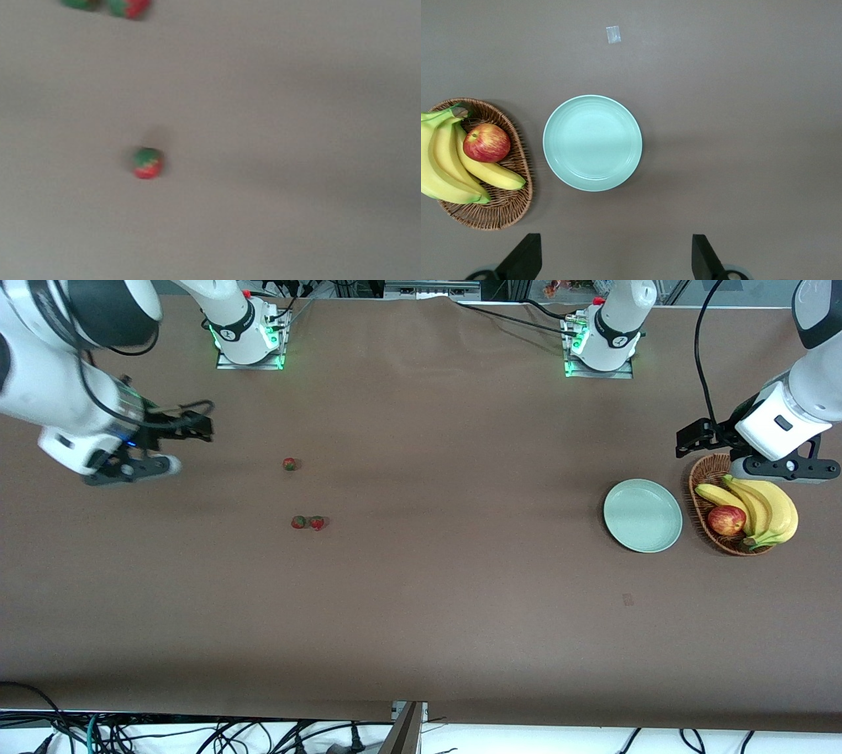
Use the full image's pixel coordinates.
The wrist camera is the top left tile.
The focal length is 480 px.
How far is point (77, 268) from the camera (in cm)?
59.0
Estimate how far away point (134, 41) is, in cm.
47.9
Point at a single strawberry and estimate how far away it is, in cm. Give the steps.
Pixel: (147, 163)
Endpoints: (148, 147), (148, 179)
Span in the image = 179 - 147 = 32 px
Physical span ~ 3.5 cm
Depth = focal length * physical span / span in the image = 480 * 3.5 / 32 = 52.5 cm
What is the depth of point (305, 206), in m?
0.535
